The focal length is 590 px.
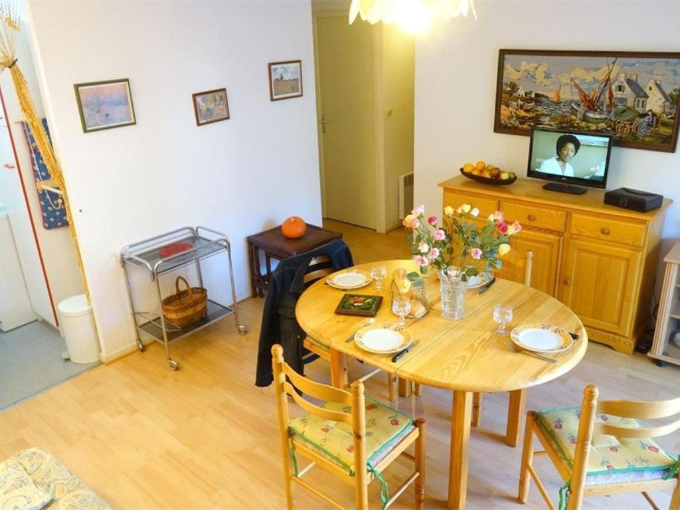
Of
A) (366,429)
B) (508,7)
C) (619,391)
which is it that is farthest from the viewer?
(508,7)

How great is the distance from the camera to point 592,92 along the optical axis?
3699 mm

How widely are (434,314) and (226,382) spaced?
1482mm

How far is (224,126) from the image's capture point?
412 cm

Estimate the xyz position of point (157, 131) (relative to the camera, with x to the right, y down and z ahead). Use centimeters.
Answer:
(-115, -77, 374)

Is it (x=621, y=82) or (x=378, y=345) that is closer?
(x=378, y=345)

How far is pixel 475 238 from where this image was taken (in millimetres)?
2469

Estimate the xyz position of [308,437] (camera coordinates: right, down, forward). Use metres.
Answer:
(-0.12, 0.72, 2.35)

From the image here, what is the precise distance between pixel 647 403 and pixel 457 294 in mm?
895

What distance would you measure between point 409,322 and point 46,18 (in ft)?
8.10

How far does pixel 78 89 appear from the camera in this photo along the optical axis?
3.31 metres

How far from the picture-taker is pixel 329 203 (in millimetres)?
6117

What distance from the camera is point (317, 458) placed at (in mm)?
2320

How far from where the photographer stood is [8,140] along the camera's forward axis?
12.1 ft

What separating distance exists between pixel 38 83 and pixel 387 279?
2.41m

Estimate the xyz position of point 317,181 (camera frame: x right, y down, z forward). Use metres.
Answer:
(-0.18, -0.61, 4.91)

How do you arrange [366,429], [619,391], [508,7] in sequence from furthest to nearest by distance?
[508,7] > [619,391] > [366,429]

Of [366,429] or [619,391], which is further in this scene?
[619,391]

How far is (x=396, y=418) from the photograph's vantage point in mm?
2438

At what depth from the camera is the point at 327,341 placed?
251 cm

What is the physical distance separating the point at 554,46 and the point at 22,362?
13.1ft

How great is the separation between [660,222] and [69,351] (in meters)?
3.74

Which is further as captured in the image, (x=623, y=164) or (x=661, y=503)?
(x=623, y=164)
